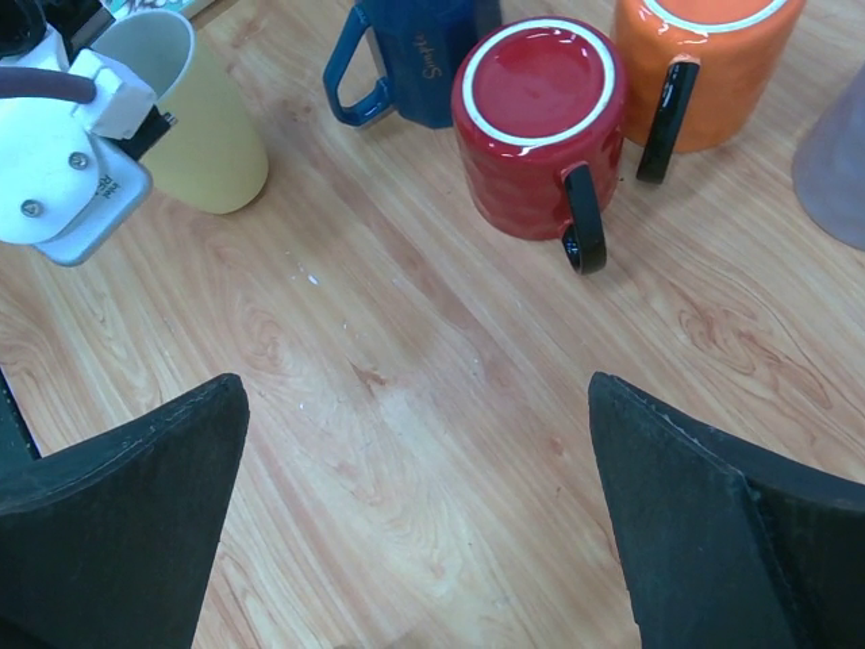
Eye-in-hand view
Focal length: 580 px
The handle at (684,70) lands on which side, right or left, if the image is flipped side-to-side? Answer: Left
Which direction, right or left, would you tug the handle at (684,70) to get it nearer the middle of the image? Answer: Left
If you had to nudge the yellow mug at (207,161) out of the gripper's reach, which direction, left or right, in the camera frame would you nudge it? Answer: Left
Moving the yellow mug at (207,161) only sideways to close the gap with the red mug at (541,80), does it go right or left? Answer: Right
